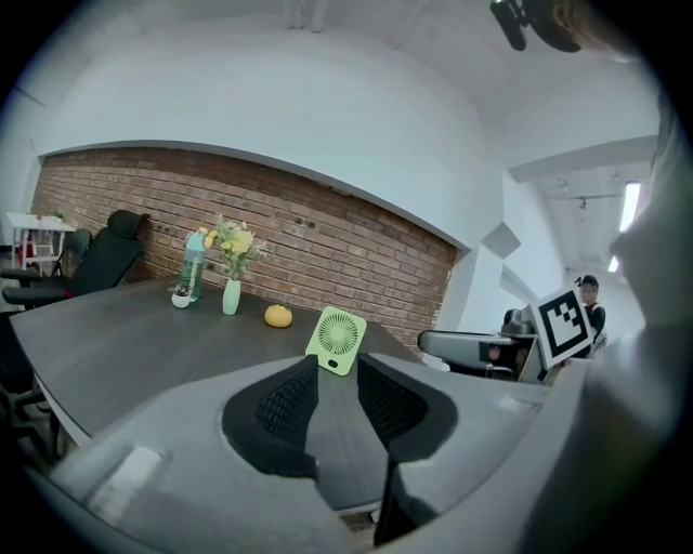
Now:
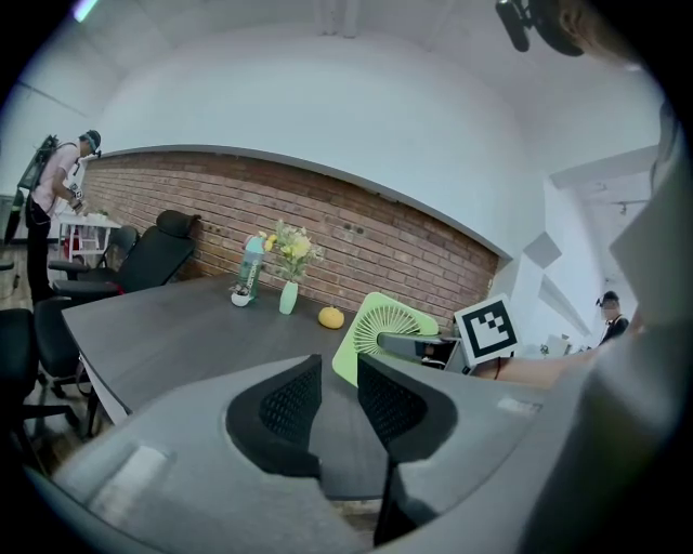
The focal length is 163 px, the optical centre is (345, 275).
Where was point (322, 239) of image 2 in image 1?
[272, 235]
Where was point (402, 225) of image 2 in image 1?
[355, 219]
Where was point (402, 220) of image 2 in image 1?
[355, 213]
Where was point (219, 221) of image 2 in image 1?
[168, 219]
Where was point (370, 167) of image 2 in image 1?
[321, 159]
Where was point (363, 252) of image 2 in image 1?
[315, 247]
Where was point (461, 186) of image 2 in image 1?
[416, 179]
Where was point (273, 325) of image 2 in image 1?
[216, 326]
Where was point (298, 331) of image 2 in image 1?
[242, 332]
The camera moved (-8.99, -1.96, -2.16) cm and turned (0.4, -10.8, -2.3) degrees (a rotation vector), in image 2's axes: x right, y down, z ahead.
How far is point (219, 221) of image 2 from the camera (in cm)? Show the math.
Match in image 1: (168, 219)
Lens distortion: too large to triangulate
Depth by eye ≈ 81.3 cm
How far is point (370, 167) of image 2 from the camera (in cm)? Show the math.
Match in image 1: (321, 159)
Lens distortion: too large to triangulate
Depth by eye ≈ 72.2 cm
